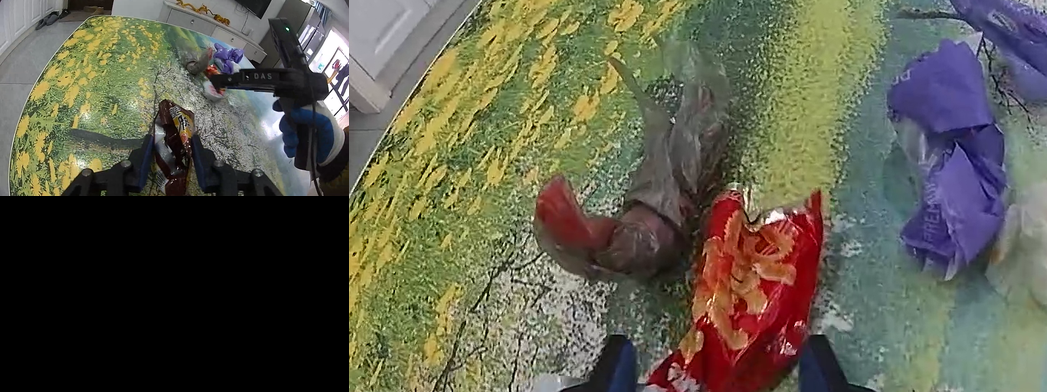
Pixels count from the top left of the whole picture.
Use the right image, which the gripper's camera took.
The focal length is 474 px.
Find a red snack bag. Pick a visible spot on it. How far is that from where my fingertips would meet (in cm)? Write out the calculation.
Where the fingertips would meet: pixel (720, 358), depth ~ 12.9 cm
Red snack bag: pixel (752, 294), depth ~ 12.7 cm
Forward = object depth - fingertip depth = 12.7 - 12.9 = -0.2 cm
Right of the fingertips ~ 0.9 cm
Down from the fingertips ~ -1.9 cm
Straight-line distance = sqrt(forward**2 + right**2 + down**2) = sqrt((-0.2)**2 + 0.9**2 + (-1.9)**2) = 2.1 cm
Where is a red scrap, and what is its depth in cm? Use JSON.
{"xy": [649, 195], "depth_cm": 15.2}
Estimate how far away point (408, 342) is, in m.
0.177
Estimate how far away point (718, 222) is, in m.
0.136
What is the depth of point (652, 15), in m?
0.233
